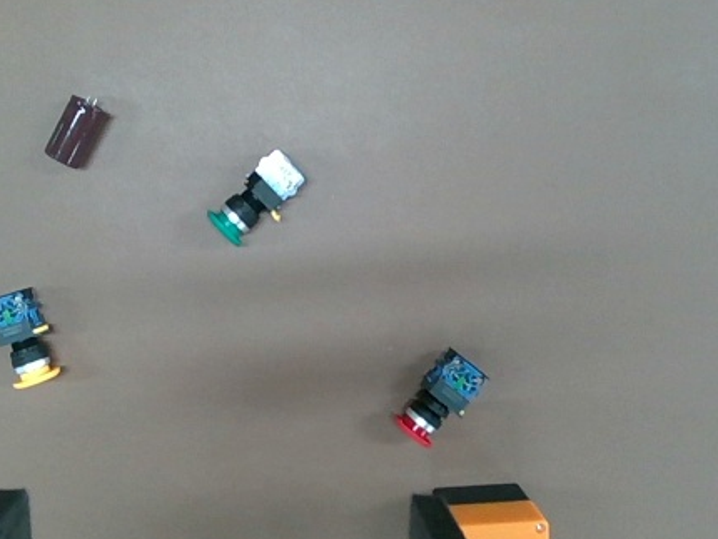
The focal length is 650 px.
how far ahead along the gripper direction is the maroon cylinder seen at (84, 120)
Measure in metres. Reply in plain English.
The gripper's remaining advance to be level with the maroon cylinder seen at (84, 120) is 0.354 m.
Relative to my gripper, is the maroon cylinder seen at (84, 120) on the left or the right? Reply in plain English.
Relative to my fingers, the maroon cylinder seen at (84, 120) is on my left.
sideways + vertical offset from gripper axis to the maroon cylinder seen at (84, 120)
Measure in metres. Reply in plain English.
The alignment correction needed for the maroon cylinder seen at (84, 120) in the end effector's frame is 0.128 m to the left and 0.137 m up.
